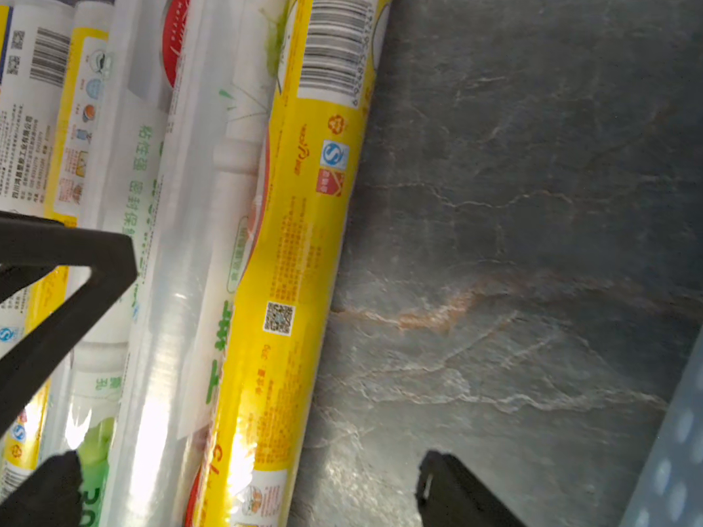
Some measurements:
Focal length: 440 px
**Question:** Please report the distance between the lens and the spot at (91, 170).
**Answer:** Approximately 18.5 centimeters.

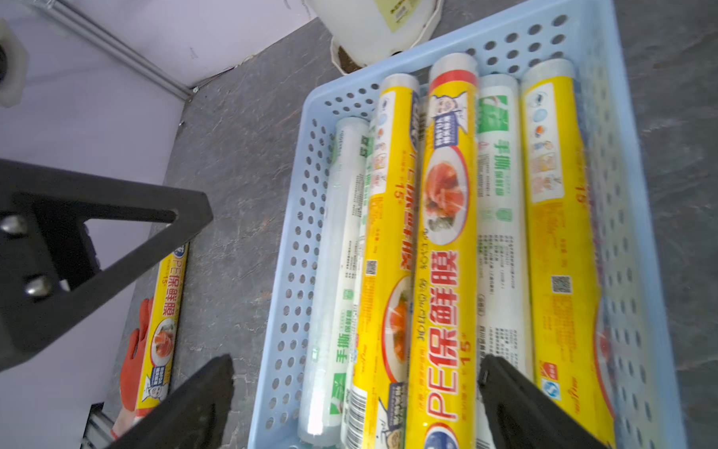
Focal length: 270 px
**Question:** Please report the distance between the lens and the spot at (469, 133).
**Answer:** Approximately 19.8 centimeters.

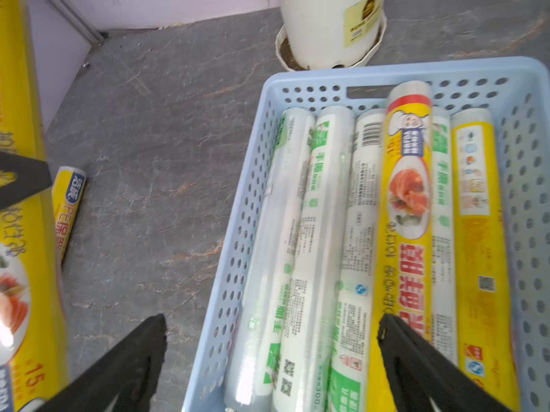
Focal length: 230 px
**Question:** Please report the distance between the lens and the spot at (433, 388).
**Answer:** Approximately 6.9 centimeters.

